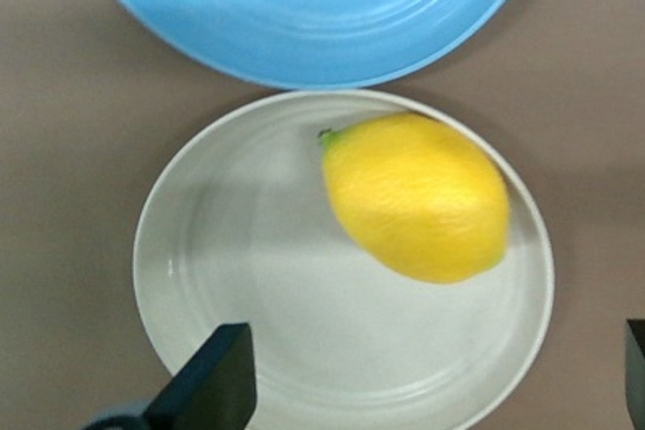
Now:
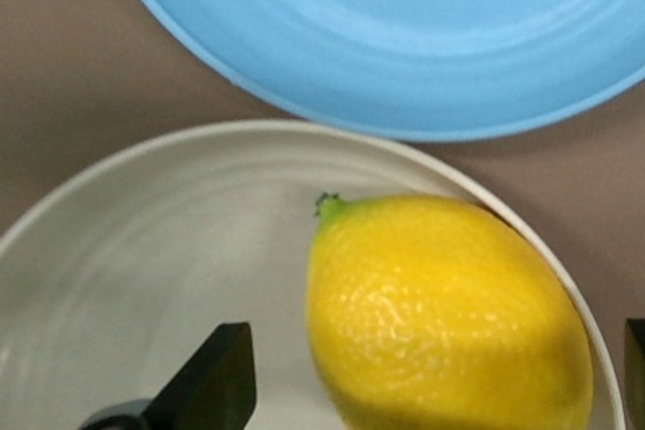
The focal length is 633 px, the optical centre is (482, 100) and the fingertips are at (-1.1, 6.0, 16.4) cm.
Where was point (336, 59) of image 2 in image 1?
[304, 44]
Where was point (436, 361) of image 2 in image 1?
[404, 210]
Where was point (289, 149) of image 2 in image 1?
[292, 107]
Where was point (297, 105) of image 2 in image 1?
[287, 82]
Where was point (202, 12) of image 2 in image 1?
[209, 38]
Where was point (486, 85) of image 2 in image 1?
[402, 38]
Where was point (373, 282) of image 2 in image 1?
[359, 176]
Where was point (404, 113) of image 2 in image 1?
[358, 68]
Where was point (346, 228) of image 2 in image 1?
[337, 150]
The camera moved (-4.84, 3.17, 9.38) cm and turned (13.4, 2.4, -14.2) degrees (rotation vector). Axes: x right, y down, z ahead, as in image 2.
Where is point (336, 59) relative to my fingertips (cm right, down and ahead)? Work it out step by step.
Same point in image 1: (304, 44)
Lens distortion: small
With the camera's turn undone = (304, 44) rotated by (-13.4, -2.4, 14.2) degrees = (277, 145)
Shift in y = 145 - 59 = 86 px
Pixels from centre = 145 - 100 = 45 px
Depth = (focal length × move down - pixels from centre × move ahead) / shift = (633 × 3.17 - 45 × 9.38) / 86 = (2006.61 - 422.1) / 86 = 1584.51 / 86 = 18.4 cm
Right of the camera = (x - centre x) × depth / focal length = (336 - 482) × 18.4 / 633 = -4.2 cm
Down from the camera = (y - centre y) × depth / focal length = (59 - 100) × 18.4 / 633 = -1.2 cm
From the fingertips = (right, down, depth) - fingertips = (-4.2, -1.2, 18.4) - (-1.1, 6.0, 16.4) = (-3.1, -7.2, 2.0) cm
If I closed now, would that point be between the fingertips? no
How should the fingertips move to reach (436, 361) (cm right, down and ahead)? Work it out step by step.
Same point in image 1: (404, 210)
Lens distortion: small
With the camera's turn undone = (404, 210) rotated by (-13.4, -2.4, 14.2) degrees = (325, 343)
Shift in x = 325 - 436 = -111 px
Pixels from centre = 325 - 482 = -157 px
Depth = (focal length × move right - pixels from centre × move ahead) / shift = (633 × (-4.84) - (-157) × 9.38) / (-111) = (-3063.72 - (-1472.66)) / (-111) = -1591.06 / (-111) = 14.3 cm
Right of the camera = (x - centre x) × depth / focal length = (436 - 482) × 14.3 / 633 = -1.0 cm
Down from the camera = (y - centre y) × depth / focal length = (361 - 100) × 14.3 / 633 = 5.9 cm
From the fingertips = (right, down, depth) - fingertips = (-1.0, 5.9, 14.3) - (-1.1, 6.0, 16.4) = (0.1, -0.1, -2.1) cm
If I closed now, would that point be between the fingertips? yes
